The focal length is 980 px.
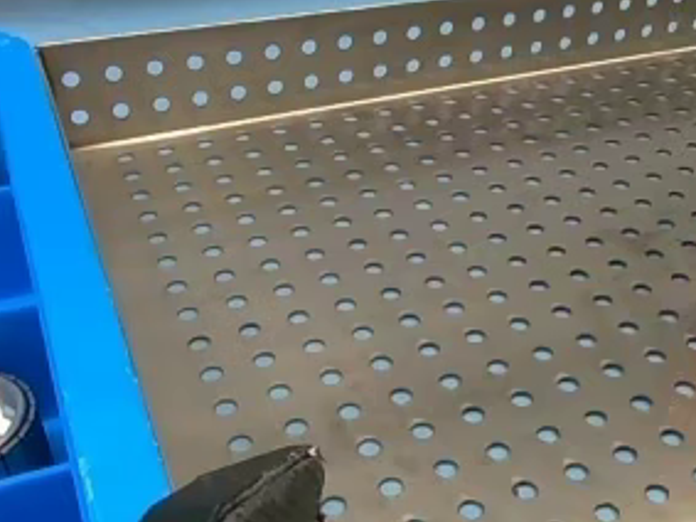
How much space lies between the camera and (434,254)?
322 millimetres

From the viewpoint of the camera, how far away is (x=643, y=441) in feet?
0.824

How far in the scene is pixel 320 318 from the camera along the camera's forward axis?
0.980 feet

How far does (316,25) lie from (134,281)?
142mm

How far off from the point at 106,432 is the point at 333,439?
9.4 centimetres

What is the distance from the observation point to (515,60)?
430mm

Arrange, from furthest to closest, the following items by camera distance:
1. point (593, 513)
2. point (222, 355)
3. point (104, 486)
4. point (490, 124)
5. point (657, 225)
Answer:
point (490, 124), point (657, 225), point (222, 355), point (593, 513), point (104, 486)

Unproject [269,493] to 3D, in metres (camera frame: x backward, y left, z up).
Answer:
(-0.092, 0.007, -0.022)

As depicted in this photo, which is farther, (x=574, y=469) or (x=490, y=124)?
(x=490, y=124)

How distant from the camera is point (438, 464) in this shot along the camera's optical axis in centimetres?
25.0

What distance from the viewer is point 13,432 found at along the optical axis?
0.712 ft

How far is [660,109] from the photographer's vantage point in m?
0.403

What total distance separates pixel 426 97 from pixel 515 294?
138mm

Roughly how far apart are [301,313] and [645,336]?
0.106 metres

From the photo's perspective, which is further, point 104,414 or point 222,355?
point 222,355

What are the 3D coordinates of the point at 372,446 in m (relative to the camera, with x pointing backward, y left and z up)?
(-0.257, -0.007, -0.050)

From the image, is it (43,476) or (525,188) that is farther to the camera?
(525,188)

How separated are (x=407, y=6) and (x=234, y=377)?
0.198m

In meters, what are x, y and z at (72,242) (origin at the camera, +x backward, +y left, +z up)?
(-0.221, 0.058, 0.003)

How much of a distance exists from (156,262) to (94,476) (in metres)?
0.161

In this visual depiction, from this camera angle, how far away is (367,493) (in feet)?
0.794

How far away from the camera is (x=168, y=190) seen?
356mm

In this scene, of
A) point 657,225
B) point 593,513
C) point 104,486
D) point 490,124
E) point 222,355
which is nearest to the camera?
point 104,486
